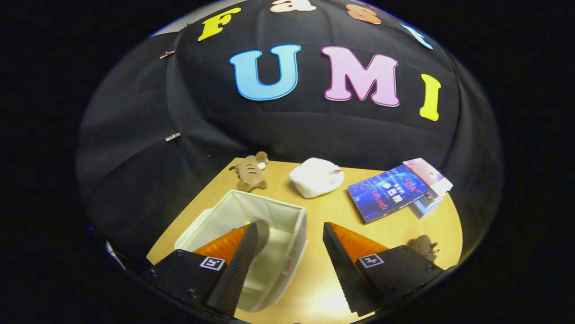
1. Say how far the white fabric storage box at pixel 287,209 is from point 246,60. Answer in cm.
71.1 cm
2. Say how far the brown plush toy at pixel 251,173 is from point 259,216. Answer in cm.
23.2 cm
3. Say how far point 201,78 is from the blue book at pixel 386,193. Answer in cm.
105.8 cm
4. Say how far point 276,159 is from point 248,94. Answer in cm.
41.5 cm
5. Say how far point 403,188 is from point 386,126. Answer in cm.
35.5 cm
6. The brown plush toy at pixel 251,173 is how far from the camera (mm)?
559 mm
